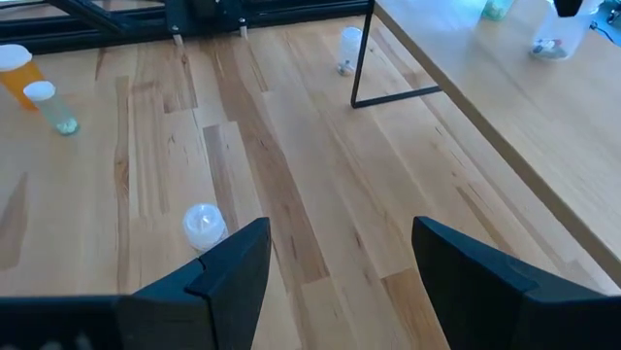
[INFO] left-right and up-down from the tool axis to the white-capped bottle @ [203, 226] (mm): left by 103, down by 74
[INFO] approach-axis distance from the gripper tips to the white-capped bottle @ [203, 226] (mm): 131
